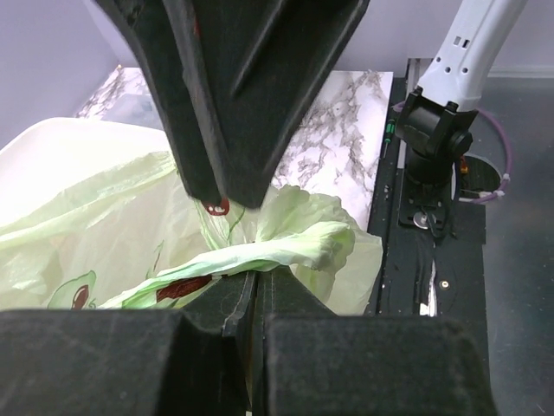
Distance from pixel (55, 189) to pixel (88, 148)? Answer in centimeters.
9.9
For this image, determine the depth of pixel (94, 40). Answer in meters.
0.830
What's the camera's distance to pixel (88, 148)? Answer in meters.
0.667
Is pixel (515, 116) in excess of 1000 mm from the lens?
no
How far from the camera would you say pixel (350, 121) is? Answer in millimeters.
632
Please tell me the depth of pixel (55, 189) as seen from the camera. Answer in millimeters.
642
